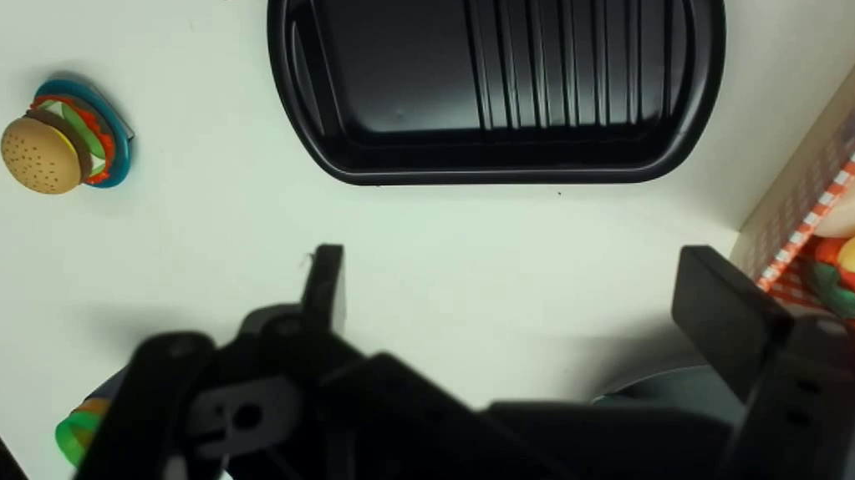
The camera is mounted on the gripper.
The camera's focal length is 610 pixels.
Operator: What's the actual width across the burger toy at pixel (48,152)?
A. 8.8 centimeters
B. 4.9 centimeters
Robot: A. 8.8 centimeters
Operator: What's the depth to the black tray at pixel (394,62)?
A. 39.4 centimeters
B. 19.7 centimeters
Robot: A. 39.4 centimeters
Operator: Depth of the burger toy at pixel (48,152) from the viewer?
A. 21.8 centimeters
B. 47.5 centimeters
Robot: B. 47.5 centimeters
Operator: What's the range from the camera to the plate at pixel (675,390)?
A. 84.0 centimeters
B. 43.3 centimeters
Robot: B. 43.3 centimeters
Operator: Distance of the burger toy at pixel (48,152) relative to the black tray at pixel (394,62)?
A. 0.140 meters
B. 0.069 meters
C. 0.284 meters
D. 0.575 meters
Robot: C. 0.284 meters
